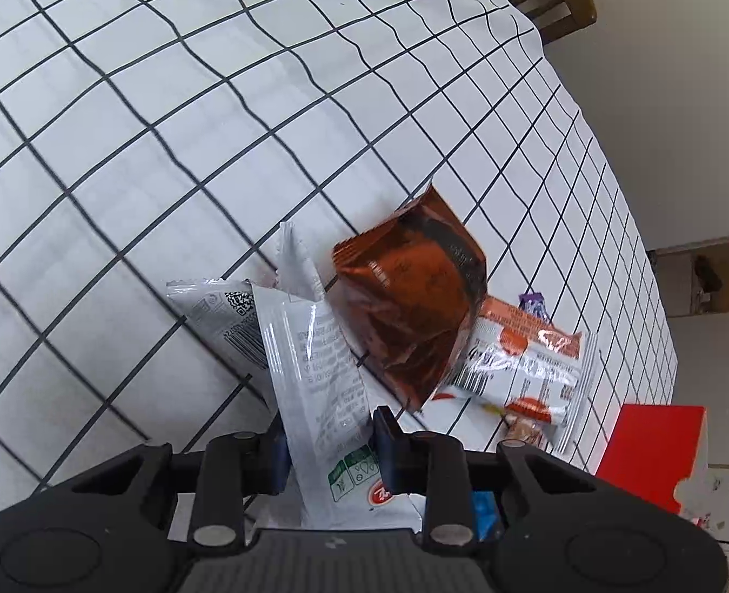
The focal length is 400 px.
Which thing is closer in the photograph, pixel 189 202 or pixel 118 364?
pixel 118 364

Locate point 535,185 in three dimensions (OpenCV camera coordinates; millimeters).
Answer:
(141, -92, 304)

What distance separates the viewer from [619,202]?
0.420m

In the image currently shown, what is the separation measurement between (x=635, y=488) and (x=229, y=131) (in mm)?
424

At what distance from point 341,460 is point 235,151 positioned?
0.138 m

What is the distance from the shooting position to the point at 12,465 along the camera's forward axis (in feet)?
0.332

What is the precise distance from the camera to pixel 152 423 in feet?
0.453

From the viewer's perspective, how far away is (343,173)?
0.662 feet

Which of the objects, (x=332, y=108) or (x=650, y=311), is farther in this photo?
(x=650, y=311)

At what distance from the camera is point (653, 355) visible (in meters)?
0.449

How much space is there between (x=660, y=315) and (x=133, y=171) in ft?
2.084

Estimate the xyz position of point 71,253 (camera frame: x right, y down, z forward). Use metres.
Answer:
(-0.113, -0.019, 0.127)

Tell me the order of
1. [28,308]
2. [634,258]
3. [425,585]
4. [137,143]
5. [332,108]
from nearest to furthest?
[425,585] → [28,308] → [137,143] → [332,108] → [634,258]

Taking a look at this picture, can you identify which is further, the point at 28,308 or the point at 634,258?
the point at 634,258

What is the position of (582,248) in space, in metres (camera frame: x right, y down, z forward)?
(0.206, -0.048, 0.341)

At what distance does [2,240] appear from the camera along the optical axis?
11.0 centimetres

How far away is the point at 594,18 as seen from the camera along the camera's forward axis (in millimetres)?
601

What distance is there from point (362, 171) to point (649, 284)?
473mm

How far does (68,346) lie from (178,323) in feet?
0.154

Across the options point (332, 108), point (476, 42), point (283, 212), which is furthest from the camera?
point (476, 42)

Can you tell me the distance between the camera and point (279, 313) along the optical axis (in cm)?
11.0

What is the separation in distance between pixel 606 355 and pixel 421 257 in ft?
1.016

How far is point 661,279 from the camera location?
7.443 feet
